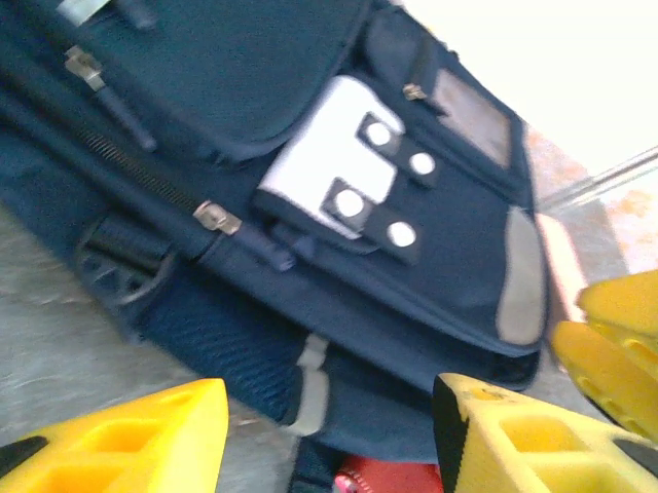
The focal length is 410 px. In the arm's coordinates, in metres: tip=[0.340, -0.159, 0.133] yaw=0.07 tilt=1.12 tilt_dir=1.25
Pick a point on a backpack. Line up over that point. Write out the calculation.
Backpack: at (284, 185)
Going straight down, the gripper lands at: (227, 422)
Error right in the picture ≈ 0.015 m
Error up in the picture ≈ 0.105 m
Picture right, in the arm's axes = (cos(yaw), sin(yaw)) = (cos(0.07), sin(0.07)) = (0.998, 0.070)
Picture up, in the arm's axes = (-sin(yaw), cos(yaw)) = (-0.070, 0.998)
Move = error right * picture right + error up * picture up = 0.015 * (0.998, 0.070) + 0.105 * (-0.070, 0.998) = (0.008, 0.106) m
New position = tip + move = (0.340, -0.159) + (0.008, 0.106) = (0.348, -0.053) m
Length of the move = sqrt(0.008^2 + 0.106^2) = 0.106 m
Already lined up (within 0.02 m)? 0.106 >= 0.02, so no
